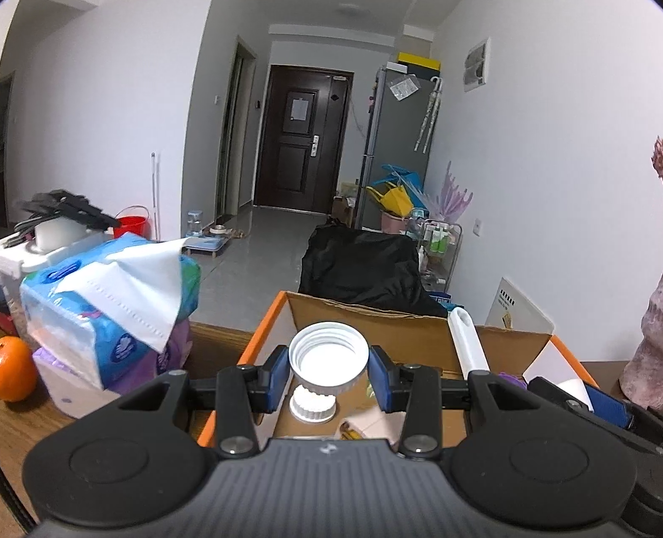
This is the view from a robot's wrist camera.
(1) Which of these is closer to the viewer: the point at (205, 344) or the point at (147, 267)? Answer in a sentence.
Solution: The nearer one is the point at (147, 267).
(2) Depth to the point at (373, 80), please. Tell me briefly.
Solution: 380 centimetres, roughly.
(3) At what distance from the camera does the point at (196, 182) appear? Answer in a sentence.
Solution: It's roughly 251 centimetres from the lens.
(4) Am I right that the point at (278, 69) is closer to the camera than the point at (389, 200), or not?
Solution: Nope.
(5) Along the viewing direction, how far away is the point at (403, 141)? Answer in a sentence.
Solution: It's 254 centimetres away.
